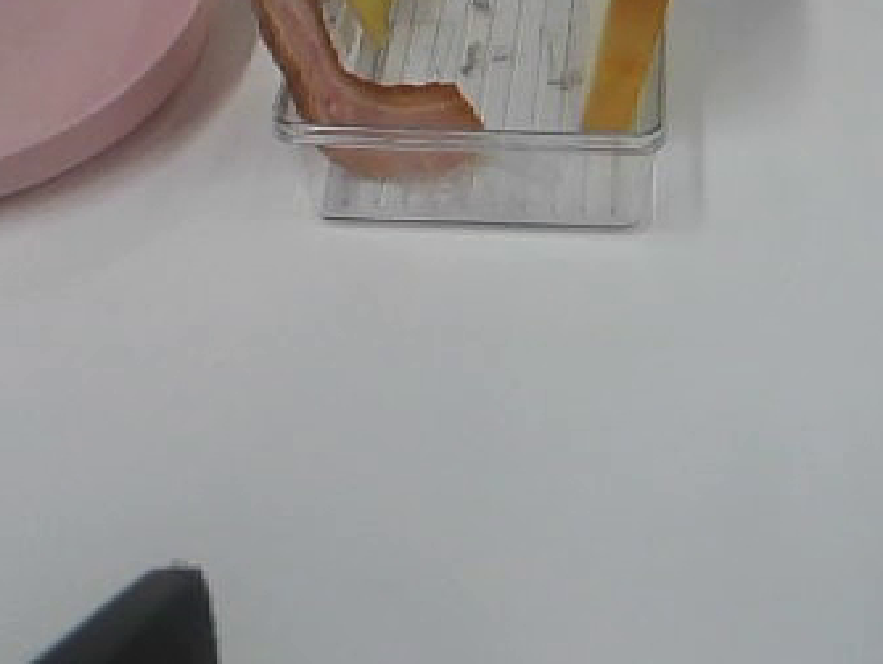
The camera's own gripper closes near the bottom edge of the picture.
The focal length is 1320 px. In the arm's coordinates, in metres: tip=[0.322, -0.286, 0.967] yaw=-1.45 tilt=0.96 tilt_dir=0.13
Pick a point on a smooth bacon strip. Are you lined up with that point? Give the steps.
Smooth bacon strip: pixel (334, 96)
Where the gripper would land if lowered straight down: below the image
Gap right in the image ≈ -0.081 m
Gap up in the image ≈ 0.269 m
Image right, in the arm's axes = (cos(yaw), sin(yaw)) = (cos(-1.45), sin(-1.45)) = (0.121, -0.993)
Image up, in the arm's axes = (-sin(yaw), cos(yaw)) = (0.993, 0.121)
Move = gap right * image right + gap up * image up = -0.081 * (0.121, -0.993) + 0.269 * (0.993, 0.121) = (0.257, 0.113) m
Target = tip + move = (0.322, -0.286) + (0.257, 0.113) = (0.579, -0.173) m
Length of the move = sqrt(0.257^2 + 0.113^2) = 0.281 m
Lined up (within 0.02 m)? 0.281 >= 0.02, so no
